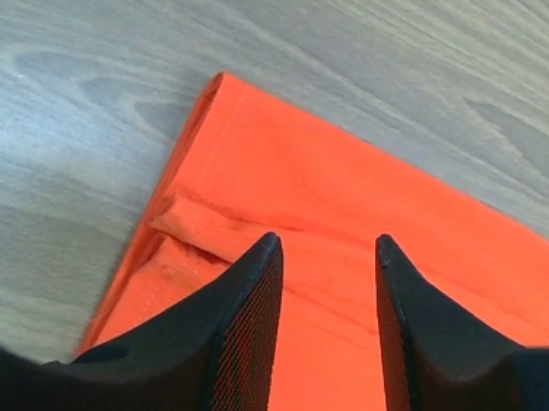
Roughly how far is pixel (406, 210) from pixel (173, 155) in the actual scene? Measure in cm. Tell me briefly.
The actual distance between pixel (406, 210) and pixel (173, 155) is close to 12.6 cm.
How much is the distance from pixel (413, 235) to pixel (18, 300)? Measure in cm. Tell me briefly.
The Euclidean distance from pixel (413, 235) to pixel (18, 300) measures 19.0 cm.
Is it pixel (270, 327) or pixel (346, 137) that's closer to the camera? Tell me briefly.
Of pixel (270, 327) and pixel (346, 137), the lower depth value goes to pixel (270, 327).
